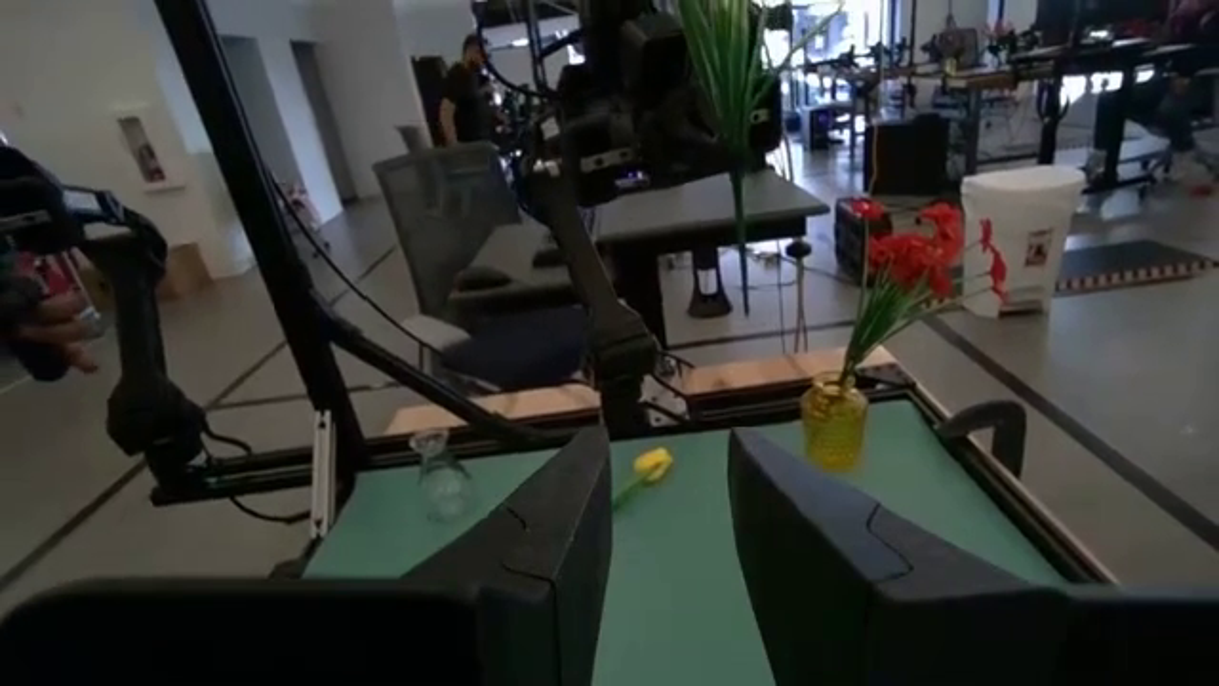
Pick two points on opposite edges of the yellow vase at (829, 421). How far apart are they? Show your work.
Actual size ≈ 6.4 cm
Edge pixels: (802, 418), (863, 426)
Apparent size = √((863 − 802)² + (426 − 418)²) = 62 px
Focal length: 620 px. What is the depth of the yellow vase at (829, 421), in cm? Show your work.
Depth = focal length × actual size ÷ apparent size = 620 × 6.4 ÷ 62 = 64.0 cm
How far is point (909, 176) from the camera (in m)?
4.758
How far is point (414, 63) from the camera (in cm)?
536.8
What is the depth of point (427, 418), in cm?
90.7
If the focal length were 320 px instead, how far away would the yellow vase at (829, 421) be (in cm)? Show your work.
Depth = focal length × actual size ÷ apparent size = 320 × 6.4 ÷ 62 = 33.0 cm
